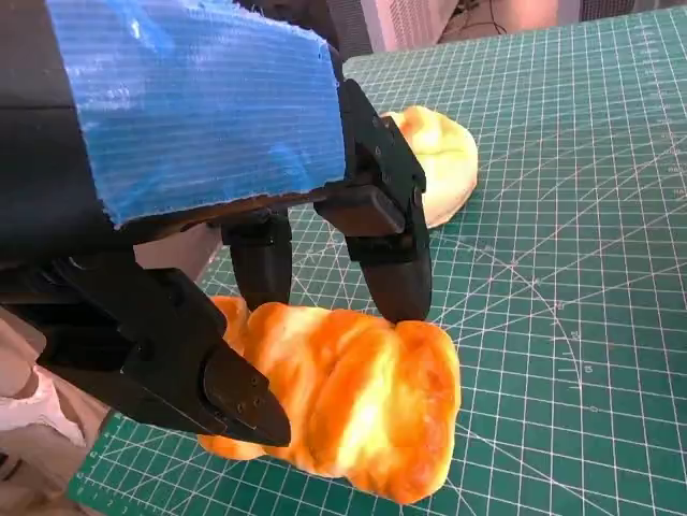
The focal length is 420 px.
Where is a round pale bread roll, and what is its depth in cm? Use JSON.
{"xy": [441, 160], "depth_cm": 21.9}
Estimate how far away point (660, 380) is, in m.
0.154
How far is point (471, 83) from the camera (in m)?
0.340
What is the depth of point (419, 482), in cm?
11.4
